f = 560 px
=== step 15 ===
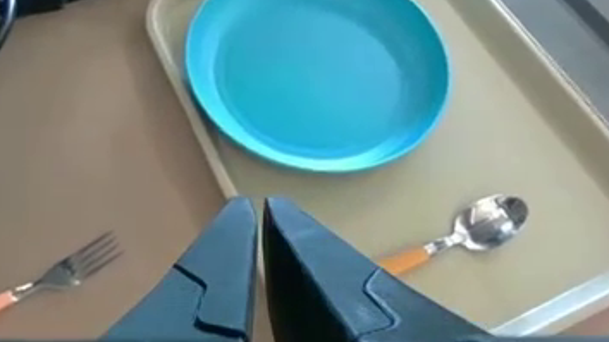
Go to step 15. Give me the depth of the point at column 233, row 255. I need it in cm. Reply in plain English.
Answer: Looking through the camera, the point at column 233, row 255 is about 8.0 cm away.
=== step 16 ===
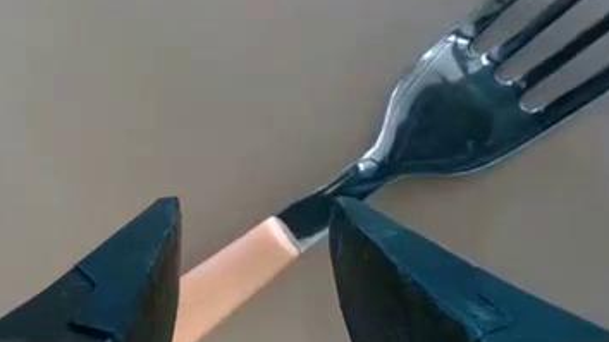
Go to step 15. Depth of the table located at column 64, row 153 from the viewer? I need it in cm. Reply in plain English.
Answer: The range from the camera to the table located at column 64, row 153 is 48.8 cm.
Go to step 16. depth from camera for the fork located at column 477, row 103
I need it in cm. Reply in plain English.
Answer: The fork located at column 477, row 103 appears at a camera distance of 11.5 cm.
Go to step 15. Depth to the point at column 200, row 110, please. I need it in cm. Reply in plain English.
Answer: The depth at the point at column 200, row 110 is 51.5 cm.
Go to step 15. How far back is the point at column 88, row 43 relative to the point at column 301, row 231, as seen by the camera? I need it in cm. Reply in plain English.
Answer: The range offset of the point at column 88, row 43 beyond the point at column 301, row 231 is 45.6 cm.
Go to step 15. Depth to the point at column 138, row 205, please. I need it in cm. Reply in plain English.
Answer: The depth at the point at column 138, row 205 is 48.1 cm.
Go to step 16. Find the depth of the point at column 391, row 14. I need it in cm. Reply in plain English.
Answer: The distance between the lens and the point at column 391, row 14 is 12.0 cm.
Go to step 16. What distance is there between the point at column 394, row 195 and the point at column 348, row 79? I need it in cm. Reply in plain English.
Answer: The vector from the point at column 394, row 195 to the point at column 348, row 79 has a length of 2.7 cm.
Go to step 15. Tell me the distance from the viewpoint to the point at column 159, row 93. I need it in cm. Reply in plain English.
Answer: Relative to the camera, the point at column 159, row 93 sits at a depth of 53.3 cm.
